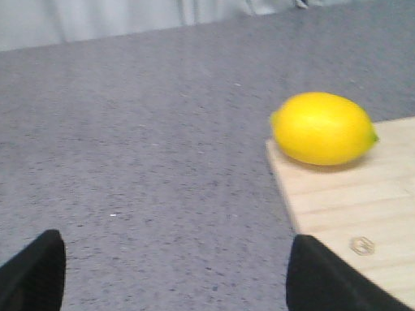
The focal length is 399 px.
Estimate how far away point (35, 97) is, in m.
0.549
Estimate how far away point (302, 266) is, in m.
0.104
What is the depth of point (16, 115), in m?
0.519
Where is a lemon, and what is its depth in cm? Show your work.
Pixel: (322, 128)
Edge pixels: (304, 93), (339, 163)
Span in pixels = sqrt((339 - 304)^2 + (163 - 93)^2) = 78 px
Physical span ≈ 7.0 cm
Distance = focal length * physical span / span in pixels = 399 * 7.0 / 78 = 35.8 cm
